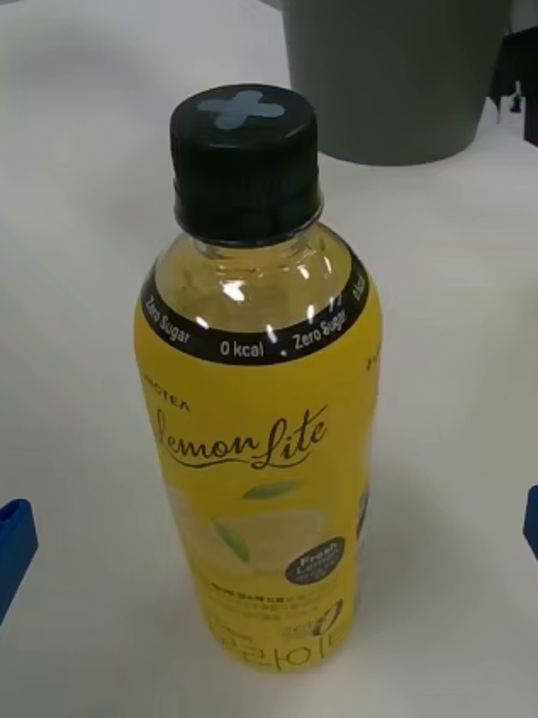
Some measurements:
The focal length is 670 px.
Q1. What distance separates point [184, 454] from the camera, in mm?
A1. 169 mm

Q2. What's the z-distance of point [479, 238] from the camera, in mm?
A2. 449 mm

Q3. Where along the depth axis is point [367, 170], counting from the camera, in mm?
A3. 520 mm

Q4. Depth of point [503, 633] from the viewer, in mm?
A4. 263 mm

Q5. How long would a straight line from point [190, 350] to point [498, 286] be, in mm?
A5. 313 mm

